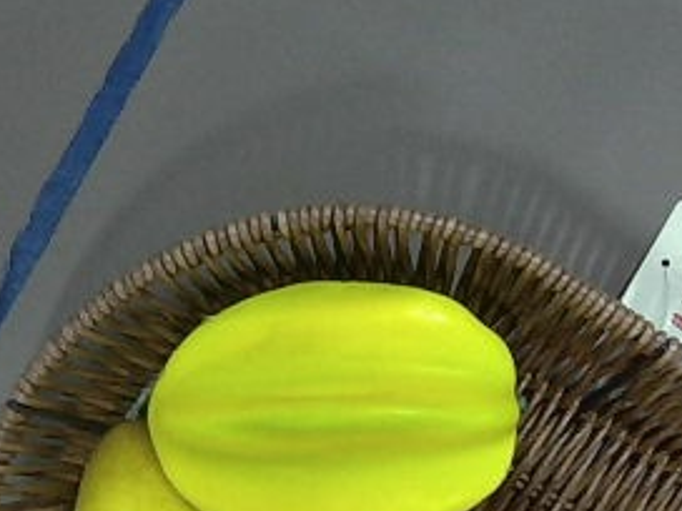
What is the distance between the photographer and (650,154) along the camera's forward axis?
36.5cm

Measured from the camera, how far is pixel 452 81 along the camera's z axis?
36.7 cm

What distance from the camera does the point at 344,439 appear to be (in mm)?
309

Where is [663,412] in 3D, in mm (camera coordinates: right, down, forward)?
(98, 48, 348)

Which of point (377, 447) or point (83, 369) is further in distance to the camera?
point (83, 369)

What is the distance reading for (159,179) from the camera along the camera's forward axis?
14.84 inches

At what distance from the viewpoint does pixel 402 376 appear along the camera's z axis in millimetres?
312

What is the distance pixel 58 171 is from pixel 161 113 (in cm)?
3.8

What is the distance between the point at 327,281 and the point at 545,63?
102 millimetres

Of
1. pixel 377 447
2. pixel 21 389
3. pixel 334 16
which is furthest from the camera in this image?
pixel 334 16

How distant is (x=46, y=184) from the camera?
1.247 ft

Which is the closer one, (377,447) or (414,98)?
(377,447)

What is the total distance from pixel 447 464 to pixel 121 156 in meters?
0.147

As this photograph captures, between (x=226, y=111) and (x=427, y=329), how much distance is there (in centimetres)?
10.4

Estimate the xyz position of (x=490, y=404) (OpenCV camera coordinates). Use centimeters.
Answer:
(4.0, 4.0, 31.4)

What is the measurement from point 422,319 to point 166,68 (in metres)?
0.121

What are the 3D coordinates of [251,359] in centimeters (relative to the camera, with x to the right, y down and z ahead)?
(-2.4, 2.8, 32.1)

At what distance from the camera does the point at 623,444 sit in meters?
0.367

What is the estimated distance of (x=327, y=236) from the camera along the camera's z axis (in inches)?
13.26

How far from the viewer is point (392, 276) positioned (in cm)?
34.7

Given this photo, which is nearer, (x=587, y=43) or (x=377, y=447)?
(x=377, y=447)

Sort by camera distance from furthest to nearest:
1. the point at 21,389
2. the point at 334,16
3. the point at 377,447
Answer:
the point at 334,16
the point at 21,389
the point at 377,447

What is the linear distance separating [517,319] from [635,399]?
0.147 feet
